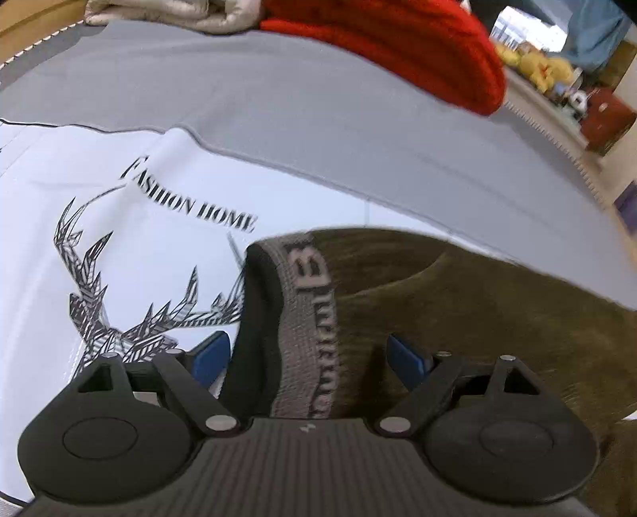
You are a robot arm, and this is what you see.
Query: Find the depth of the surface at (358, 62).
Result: 49.3 cm
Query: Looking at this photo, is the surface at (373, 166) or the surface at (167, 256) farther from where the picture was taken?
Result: The surface at (373, 166)
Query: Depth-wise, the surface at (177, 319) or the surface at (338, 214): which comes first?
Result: The surface at (177, 319)
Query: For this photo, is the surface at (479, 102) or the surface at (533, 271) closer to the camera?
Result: The surface at (533, 271)
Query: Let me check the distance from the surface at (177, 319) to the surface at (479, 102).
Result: 70.5 cm
